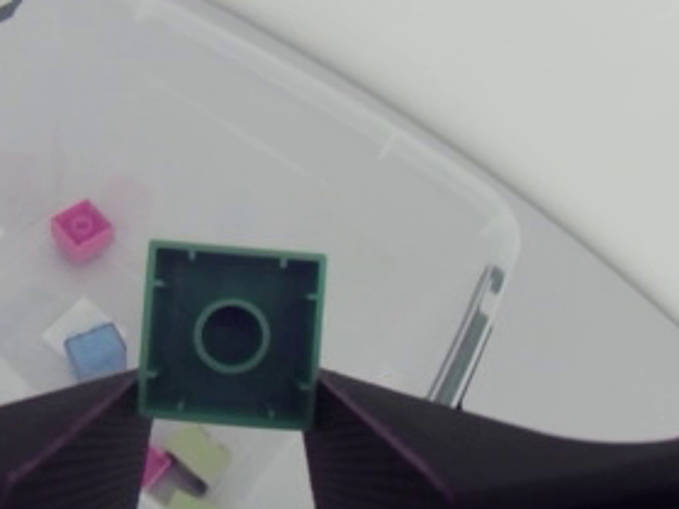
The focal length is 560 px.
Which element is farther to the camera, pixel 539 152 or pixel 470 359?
pixel 539 152

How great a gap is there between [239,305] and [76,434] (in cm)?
4.2

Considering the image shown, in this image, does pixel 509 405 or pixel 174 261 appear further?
pixel 509 405

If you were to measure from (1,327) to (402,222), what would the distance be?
0.809 feet

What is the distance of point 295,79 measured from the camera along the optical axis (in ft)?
0.795

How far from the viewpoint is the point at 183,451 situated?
262 mm

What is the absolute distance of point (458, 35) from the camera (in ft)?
1.589

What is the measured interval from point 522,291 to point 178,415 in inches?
16.47

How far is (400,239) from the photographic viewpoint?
26.1cm

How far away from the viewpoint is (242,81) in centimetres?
25.0

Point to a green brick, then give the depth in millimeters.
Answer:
(234,332), 97 millimeters

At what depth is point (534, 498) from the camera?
0.042 meters

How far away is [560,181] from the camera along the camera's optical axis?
0.524 metres

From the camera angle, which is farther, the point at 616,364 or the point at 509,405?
the point at 616,364

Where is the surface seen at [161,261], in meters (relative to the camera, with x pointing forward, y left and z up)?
(0.095, 0.031, -0.001)

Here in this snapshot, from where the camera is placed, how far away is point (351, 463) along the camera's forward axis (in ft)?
0.242

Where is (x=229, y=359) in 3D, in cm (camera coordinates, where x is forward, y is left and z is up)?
(9.6, 1.9, -1.9)

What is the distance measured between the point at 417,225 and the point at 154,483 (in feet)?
0.598
